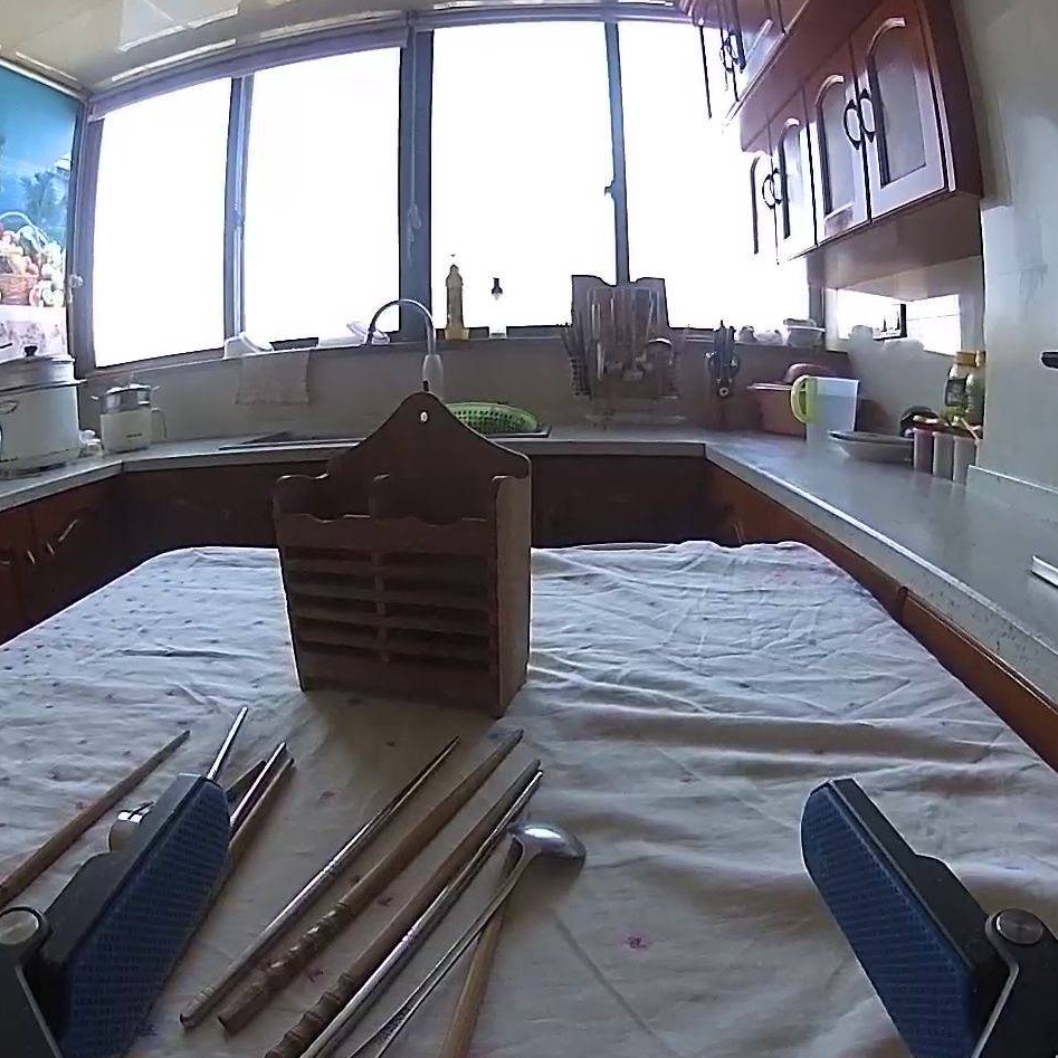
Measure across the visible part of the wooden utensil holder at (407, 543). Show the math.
Actual size ≈ 18.9 cm
Edges: (399, 695), (404, 399)
Apparent size = √((404 - 399)² + (695 - 399)²) = 296 px
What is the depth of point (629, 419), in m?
1.79
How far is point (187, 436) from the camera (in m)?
2.04
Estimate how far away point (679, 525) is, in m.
1.47
